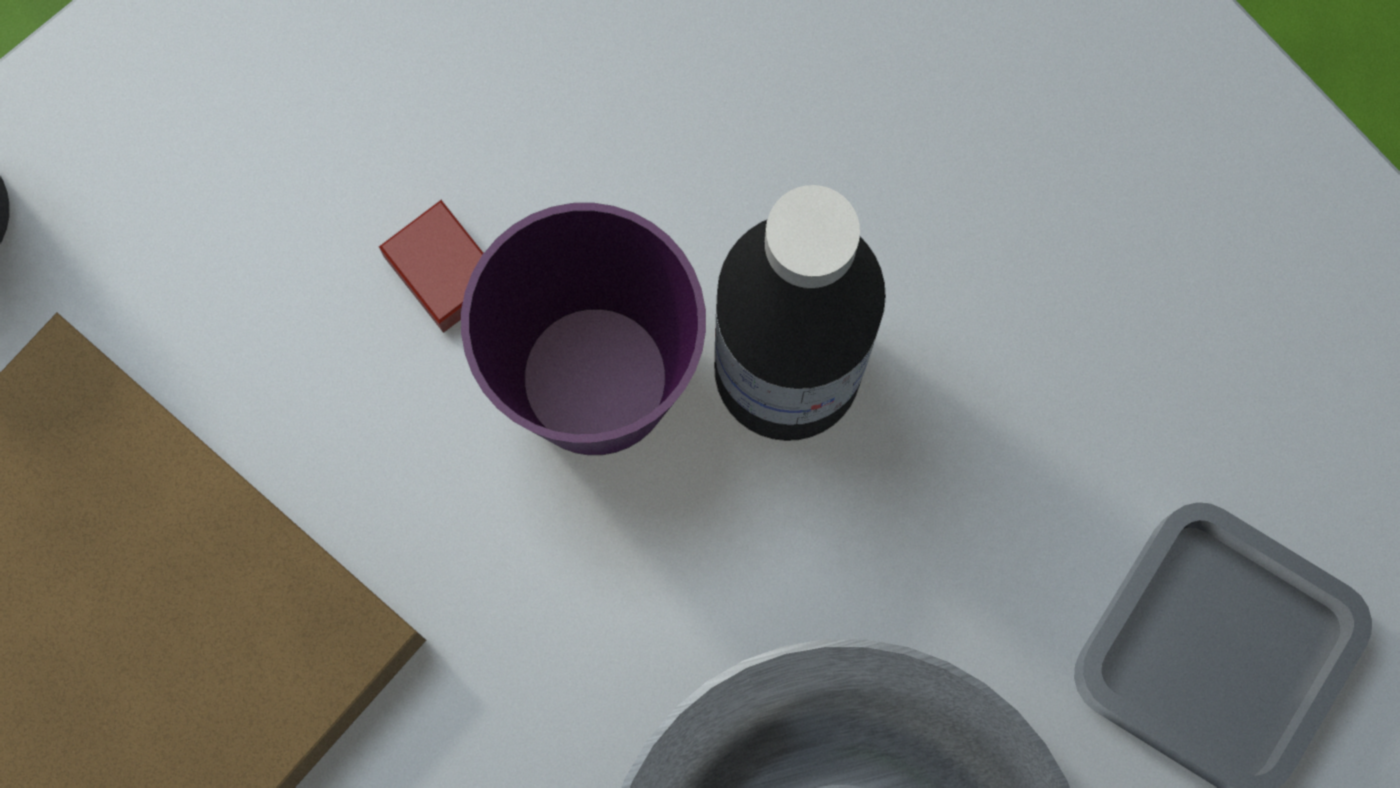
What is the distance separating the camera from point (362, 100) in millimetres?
1082

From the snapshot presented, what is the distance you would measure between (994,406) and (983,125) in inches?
4.65

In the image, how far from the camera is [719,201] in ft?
3.526

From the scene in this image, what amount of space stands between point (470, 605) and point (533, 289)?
13.2 centimetres

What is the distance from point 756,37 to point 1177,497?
25.7 cm

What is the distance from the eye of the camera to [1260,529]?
1.051 m

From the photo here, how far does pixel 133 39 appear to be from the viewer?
1.087m

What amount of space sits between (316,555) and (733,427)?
0.576ft

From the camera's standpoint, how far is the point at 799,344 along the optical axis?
2.959 feet

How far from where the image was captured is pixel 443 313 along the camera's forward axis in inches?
41.15

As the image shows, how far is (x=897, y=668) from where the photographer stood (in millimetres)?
1009

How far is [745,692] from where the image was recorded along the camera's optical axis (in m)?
1.010

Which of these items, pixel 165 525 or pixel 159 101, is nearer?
pixel 165 525

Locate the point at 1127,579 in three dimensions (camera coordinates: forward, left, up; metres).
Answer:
(1.032, -0.169, -0.073)

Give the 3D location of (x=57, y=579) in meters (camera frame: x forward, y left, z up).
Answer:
(1.009, 0.248, -0.072)

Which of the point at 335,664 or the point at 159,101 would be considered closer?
the point at 335,664
